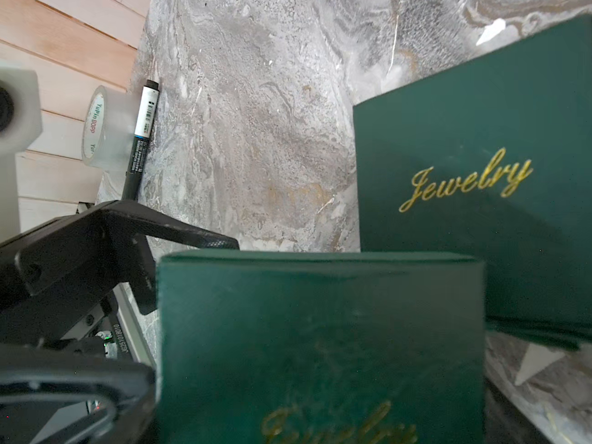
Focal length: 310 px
Measured from the camera, the closer of pixel column 547, row 399 and the tabletop located at column 261, row 100 is pixel column 547, row 399.
Measured from the camera, the closer of pixel column 571, row 131 and pixel column 29, row 250 is pixel column 571, row 131.
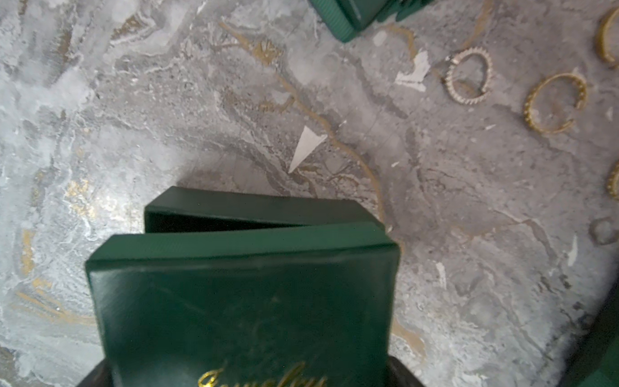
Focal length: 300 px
Measured from the camera, the closer of the lid located at column 244, row 310 and pixel column 387, row 63 is the lid located at column 244, row 310.
Measured from the camera, the closer of pixel column 175, row 46 and pixel column 338, row 197 is pixel column 175, row 46.
